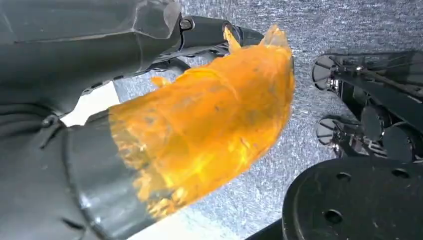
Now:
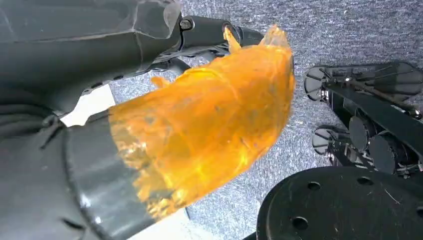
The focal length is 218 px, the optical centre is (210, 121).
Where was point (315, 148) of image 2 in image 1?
[318, 138]
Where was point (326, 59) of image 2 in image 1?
[337, 47]
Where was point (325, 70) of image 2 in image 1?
[335, 58]
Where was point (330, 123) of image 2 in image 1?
[337, 113]
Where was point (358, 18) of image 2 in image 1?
[375, 3]
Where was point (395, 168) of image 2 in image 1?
[412, 160]
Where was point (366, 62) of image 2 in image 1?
[379, 50]
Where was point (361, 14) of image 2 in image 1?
out of view
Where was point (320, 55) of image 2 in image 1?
[331, 43]
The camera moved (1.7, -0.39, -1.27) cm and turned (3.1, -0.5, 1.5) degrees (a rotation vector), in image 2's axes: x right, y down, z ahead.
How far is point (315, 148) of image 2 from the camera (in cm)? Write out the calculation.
Same point in image 1: (318, 138)
Lens distortion: small
Without the rotation = (318, 138) rotated by (-3.1, 0.5, -1.5) degrees = (322, 147)
Shift in x = 322 - 315 = 7 px, too small to triangulate
Depth ~ 67.9 cm
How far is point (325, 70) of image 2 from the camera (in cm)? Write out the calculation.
Same point in image 1: (335, 58)
Lens distortion: small
Without the rotation = (335, 58) rotated by (-3.1, 0.5, -1.5) degrees = (334, 67)
Shift in x = 334 - 325 = 9 px, too small to triangulate
Depth ~ 56.5 cm
